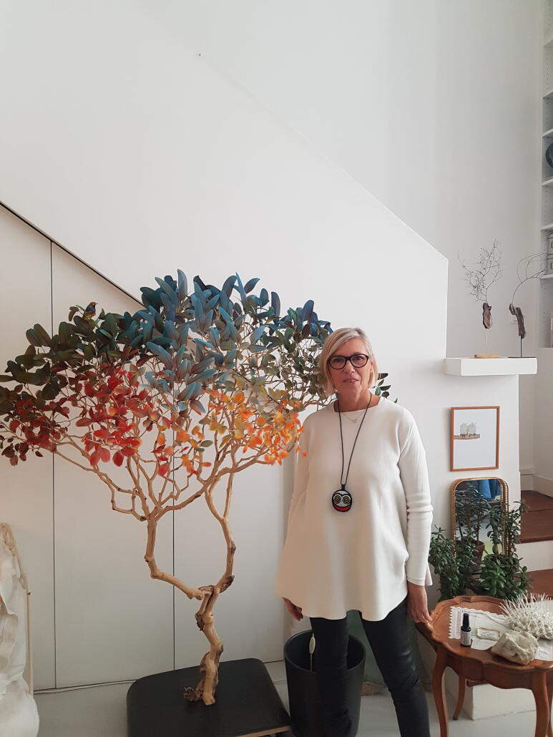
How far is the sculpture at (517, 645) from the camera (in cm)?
190.4
